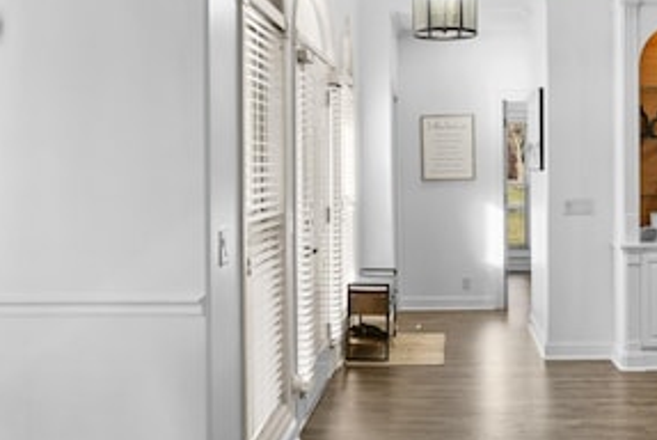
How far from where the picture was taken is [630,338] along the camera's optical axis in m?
6.05

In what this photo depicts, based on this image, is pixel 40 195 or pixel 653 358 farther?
pixel 653 358

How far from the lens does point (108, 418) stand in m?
3.08

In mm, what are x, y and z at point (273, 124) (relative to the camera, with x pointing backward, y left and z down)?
(-4276, 245, -442)

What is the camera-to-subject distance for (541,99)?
21.5 ft

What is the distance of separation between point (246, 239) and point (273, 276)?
71 cm

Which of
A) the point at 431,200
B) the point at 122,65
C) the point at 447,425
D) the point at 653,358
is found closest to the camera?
the point at 122,65

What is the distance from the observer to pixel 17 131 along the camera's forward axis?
3079 millimetres

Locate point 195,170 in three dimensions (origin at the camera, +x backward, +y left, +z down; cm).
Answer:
(-301, 42, -16)

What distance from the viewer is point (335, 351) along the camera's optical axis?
6327 mm

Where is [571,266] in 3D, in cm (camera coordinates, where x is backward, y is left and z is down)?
(-642, -175, 34)

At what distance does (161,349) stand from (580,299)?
412 cm

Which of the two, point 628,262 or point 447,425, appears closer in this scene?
point 447,425

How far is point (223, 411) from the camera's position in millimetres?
3271

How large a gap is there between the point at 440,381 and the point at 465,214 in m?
3.42

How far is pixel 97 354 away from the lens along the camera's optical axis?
3.07 meters

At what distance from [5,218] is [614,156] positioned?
14.5ft

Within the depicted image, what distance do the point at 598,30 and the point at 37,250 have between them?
449 centimetres

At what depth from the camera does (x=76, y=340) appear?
3082 mm

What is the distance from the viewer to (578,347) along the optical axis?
21.1ft

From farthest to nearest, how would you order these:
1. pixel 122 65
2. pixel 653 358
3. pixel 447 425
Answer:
pixel 653 358 > pixel 447 425 > pixel 122 65

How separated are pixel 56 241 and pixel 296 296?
1851 mm

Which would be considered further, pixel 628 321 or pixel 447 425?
pixel 628 321
